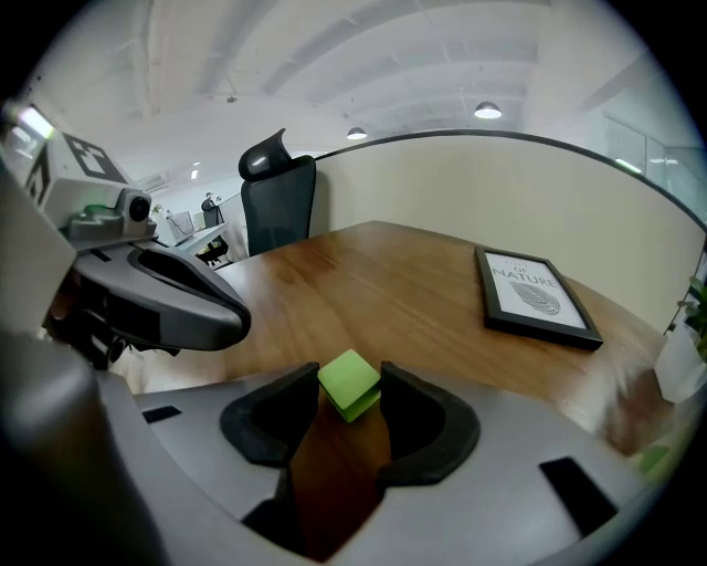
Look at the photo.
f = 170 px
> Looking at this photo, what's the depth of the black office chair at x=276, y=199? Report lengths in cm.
Close to 67.0 centimeters.
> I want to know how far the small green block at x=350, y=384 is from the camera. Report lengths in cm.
That's 9.4 centimeters.
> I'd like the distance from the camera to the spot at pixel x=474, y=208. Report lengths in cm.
36.6 centimeters or so.
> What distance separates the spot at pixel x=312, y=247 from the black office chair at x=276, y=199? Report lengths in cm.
roughly 44.8 centimeters
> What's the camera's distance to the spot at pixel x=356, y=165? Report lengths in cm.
Close to 52.4 centimeters.
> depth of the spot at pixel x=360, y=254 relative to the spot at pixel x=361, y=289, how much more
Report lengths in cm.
It's 10.3 centimeters farther away.
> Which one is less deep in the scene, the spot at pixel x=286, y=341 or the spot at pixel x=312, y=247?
The spot at pixel x=286, y=341 is closer to the camera.
